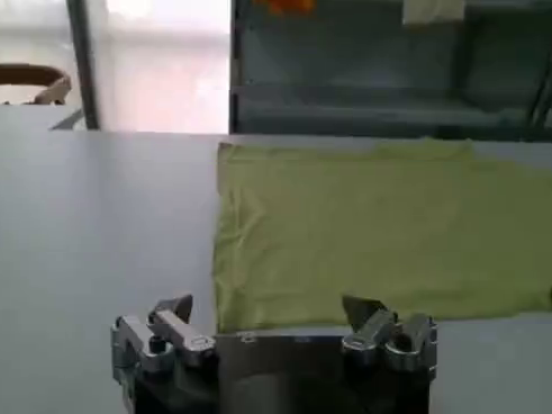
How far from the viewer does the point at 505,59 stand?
1.401 metres

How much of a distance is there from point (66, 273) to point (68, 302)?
0.038 m

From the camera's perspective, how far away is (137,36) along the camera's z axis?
161.2 cm

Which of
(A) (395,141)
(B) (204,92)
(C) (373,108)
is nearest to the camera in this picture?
(A) (395,141)

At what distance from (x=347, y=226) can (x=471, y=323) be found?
15.4cm

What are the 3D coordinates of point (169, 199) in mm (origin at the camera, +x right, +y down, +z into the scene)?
(-131, -9, 446)

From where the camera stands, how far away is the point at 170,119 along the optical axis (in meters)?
1.778

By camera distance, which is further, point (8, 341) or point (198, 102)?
point (198, 102)

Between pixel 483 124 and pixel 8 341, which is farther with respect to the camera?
pixel 483 124

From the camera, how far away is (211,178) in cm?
51.1

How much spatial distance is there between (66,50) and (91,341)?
179.2 centimetres

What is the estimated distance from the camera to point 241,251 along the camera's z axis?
1.165 ft

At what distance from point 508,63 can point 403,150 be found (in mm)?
1041

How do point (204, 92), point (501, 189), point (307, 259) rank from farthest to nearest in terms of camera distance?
point (204, 92), point (501, 189), point (307, 259)

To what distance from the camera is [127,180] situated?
1.600 feet

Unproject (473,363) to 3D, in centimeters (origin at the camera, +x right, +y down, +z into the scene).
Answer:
(13.5, 10.8, 26.3)

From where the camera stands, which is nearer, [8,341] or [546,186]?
[8,341]

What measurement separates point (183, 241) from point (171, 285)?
0.225 ft

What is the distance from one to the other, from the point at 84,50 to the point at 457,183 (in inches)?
66.29

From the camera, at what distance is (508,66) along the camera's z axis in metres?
1.406

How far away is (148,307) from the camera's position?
281 millimetres

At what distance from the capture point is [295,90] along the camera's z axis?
144.8 cm

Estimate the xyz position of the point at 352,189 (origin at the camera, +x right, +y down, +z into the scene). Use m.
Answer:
(0.101, -0.023, 0.509)
